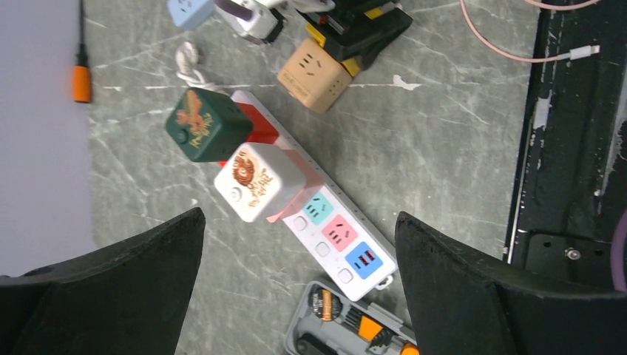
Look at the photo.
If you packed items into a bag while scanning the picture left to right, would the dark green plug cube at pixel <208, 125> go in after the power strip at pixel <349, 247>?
no
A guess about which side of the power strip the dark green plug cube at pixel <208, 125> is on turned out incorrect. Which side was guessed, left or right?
right
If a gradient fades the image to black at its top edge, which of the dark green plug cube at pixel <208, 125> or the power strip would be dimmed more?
the dark green plug cube
